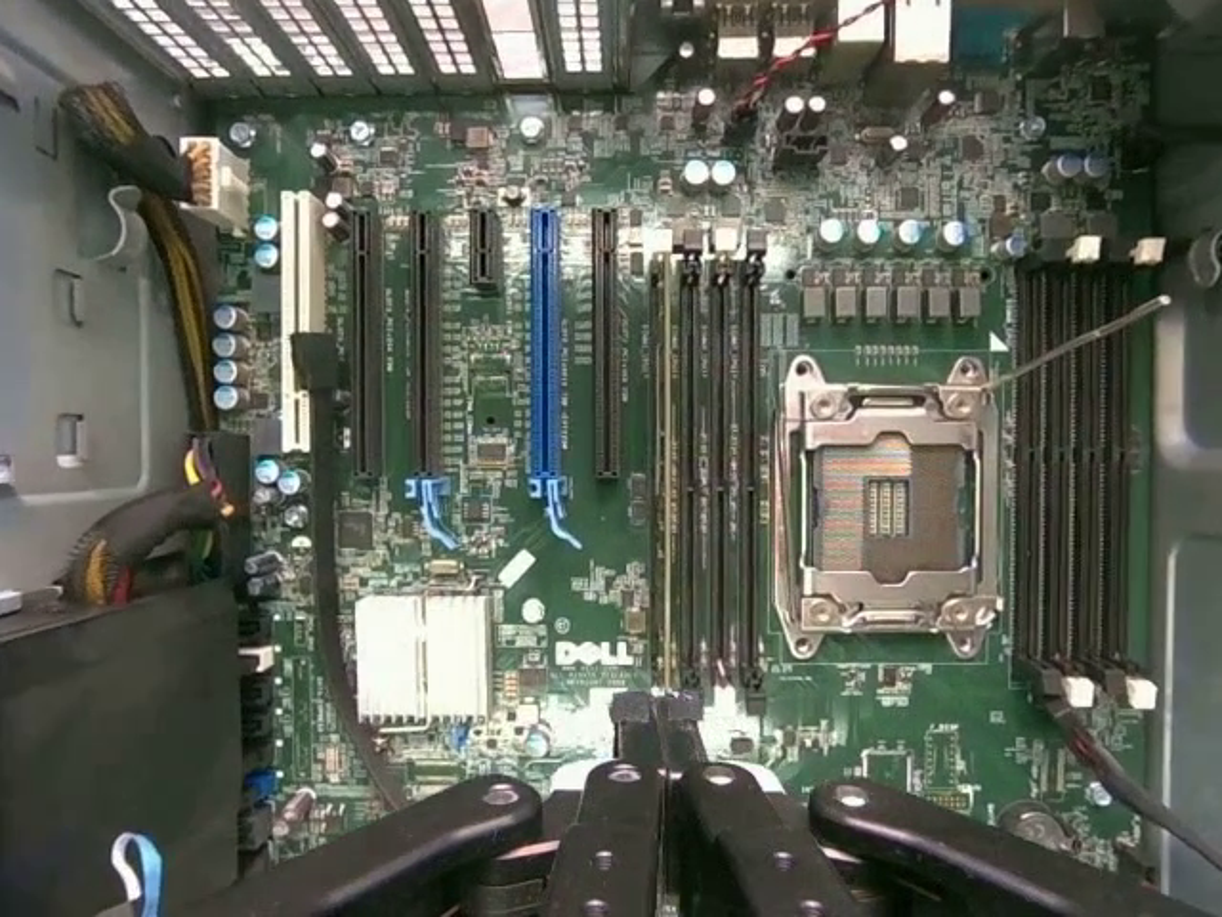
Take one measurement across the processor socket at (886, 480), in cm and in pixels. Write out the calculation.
Physical span ≈ 8.2 cm
Opposite edges: (886, 386), (886, 631)
Span in the image = 631 - 386 = 245 px
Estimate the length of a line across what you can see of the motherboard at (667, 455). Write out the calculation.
Physical span ≈ 30.3 cm
Opposite edges: (261, 458), (1145, 452)
Span in the image = √((1145 - 261)² + (458 - 452)²) = 884 px
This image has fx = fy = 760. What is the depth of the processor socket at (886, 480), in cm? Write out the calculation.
Depth = focal length · physical span / span in the image = 760 · 8.2 / 245 = 25.4 cm
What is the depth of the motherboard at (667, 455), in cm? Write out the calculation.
Depth = focal length · physical span / span in the image = 760 · 30.3 / 884 = 26.0 cm
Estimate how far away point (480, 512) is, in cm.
25.7
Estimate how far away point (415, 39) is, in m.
0.224
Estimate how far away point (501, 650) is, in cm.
26.0
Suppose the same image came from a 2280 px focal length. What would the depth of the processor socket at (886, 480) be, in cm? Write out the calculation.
Depth = focal length · physical span / span in the image = 2280 · 8.2 / 245 = 76.3 cm
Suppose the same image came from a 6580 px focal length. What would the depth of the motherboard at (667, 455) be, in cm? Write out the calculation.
Depth = focal length · physical span / span in the image = 6580 · 30.3 / 884 = 225.5 cm
